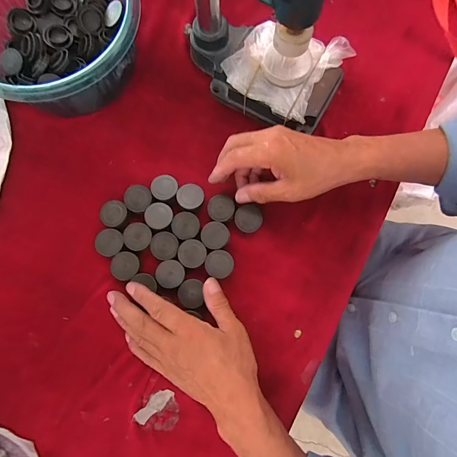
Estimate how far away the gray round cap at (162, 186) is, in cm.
37.7
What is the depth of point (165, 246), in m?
0.35
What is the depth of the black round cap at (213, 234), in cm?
36.1
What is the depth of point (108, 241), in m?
0.35
